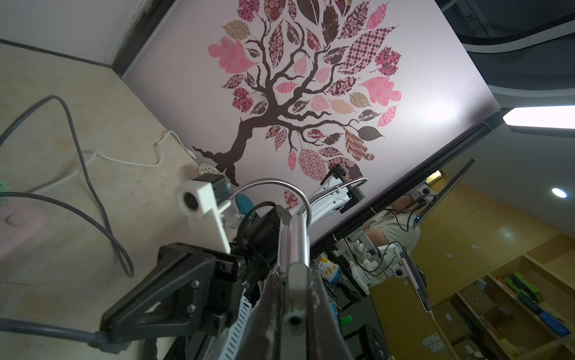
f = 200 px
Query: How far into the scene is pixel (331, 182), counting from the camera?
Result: approx. 427 mm
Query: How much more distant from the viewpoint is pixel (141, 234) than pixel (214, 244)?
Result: approx. 211 mm
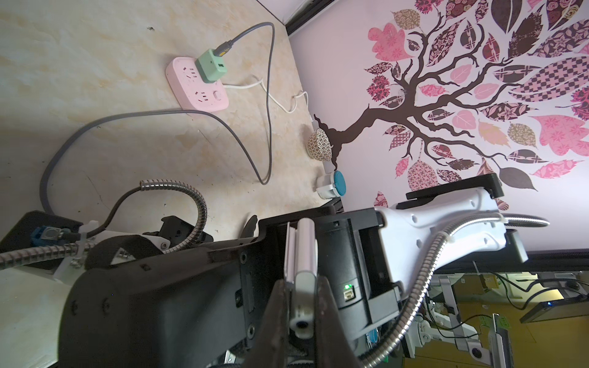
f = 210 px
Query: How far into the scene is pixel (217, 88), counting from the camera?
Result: approx. 409 mm
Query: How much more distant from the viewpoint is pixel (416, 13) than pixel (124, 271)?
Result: approx. 594 mm
